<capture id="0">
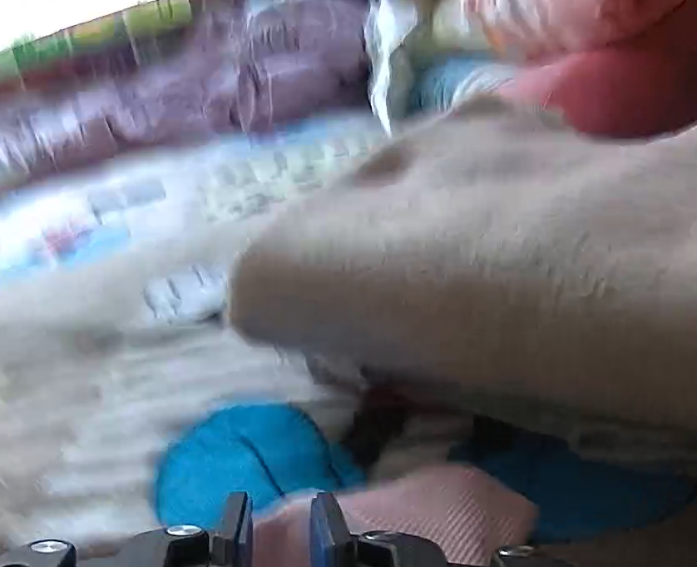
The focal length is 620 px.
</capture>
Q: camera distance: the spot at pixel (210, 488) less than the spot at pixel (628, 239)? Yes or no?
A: No.
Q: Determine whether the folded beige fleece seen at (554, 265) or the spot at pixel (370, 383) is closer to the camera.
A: folded beige fleece seen at (554, 265)
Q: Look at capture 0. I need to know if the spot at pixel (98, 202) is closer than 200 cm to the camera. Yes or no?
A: Yes.
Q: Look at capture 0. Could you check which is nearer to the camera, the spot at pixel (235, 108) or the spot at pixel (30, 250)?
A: spot at pixel (30, 250)
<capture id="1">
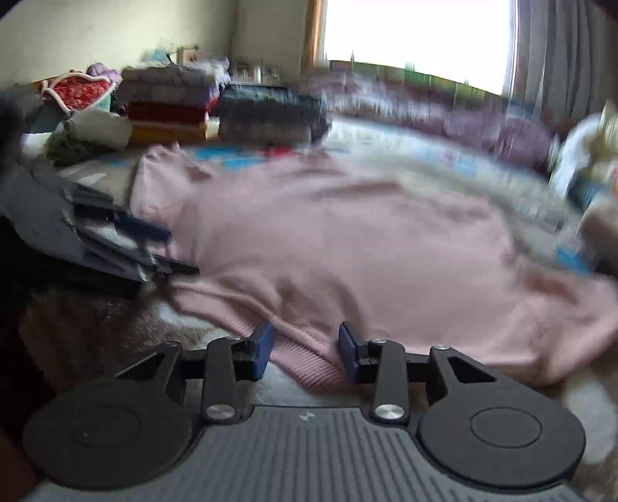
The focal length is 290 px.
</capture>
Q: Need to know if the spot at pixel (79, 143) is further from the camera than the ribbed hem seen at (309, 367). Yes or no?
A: Yes.
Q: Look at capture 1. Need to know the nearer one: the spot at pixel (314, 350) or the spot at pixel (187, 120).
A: spot at pixel (314, 350)
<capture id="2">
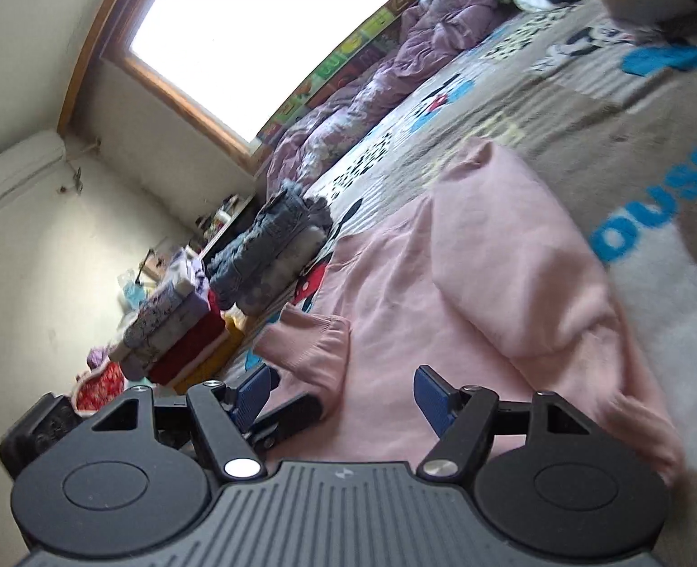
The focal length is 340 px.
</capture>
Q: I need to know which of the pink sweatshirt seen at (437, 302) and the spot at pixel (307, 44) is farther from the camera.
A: spot at pixel (307, 44)
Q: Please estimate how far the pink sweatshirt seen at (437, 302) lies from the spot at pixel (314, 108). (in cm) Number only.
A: 174.6
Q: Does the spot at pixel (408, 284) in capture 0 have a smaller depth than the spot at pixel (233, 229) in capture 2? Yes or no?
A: Yes.
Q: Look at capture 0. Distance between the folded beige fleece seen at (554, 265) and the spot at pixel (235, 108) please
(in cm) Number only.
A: 120.9
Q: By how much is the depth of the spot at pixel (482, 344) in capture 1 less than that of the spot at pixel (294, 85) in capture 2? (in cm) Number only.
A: 151.1
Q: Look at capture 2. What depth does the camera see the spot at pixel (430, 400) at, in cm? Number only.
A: 10.8
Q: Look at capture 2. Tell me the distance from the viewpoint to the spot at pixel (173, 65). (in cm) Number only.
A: 161.3
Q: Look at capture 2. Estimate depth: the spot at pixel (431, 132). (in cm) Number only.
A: 52.8
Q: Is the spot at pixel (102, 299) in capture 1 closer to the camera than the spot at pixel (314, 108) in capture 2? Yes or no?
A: Yes.
